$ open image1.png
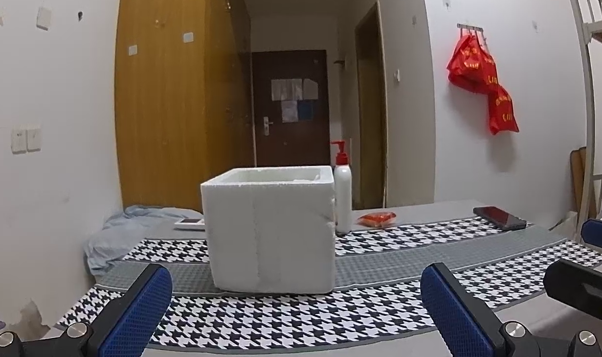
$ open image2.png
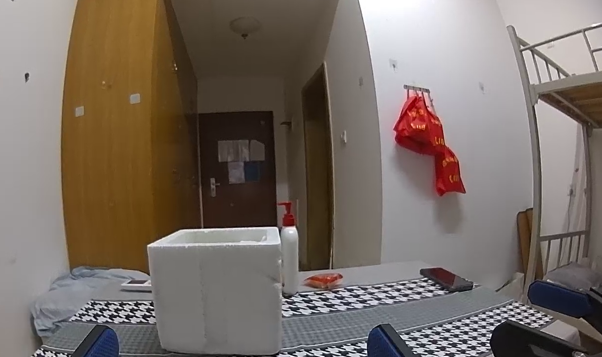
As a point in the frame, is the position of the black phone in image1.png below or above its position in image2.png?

above

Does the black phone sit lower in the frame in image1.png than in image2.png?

no

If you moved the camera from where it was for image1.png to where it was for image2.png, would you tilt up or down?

up

